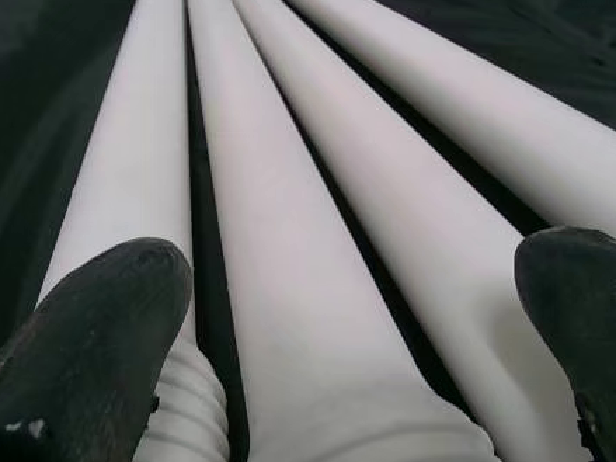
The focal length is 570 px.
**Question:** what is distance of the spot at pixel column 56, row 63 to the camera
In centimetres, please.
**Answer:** ~26.0 centimetres

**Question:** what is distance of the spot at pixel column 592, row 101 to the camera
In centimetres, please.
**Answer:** ~25.5 centimetres

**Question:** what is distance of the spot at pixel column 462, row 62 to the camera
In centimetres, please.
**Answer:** ~21.3 centimetres

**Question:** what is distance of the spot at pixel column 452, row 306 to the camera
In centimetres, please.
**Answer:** ~12.4 centimetres

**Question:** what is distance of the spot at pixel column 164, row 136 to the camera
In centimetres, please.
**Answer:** ~17.7 centimetres

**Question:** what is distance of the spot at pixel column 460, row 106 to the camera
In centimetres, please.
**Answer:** ~20.2 centimetres

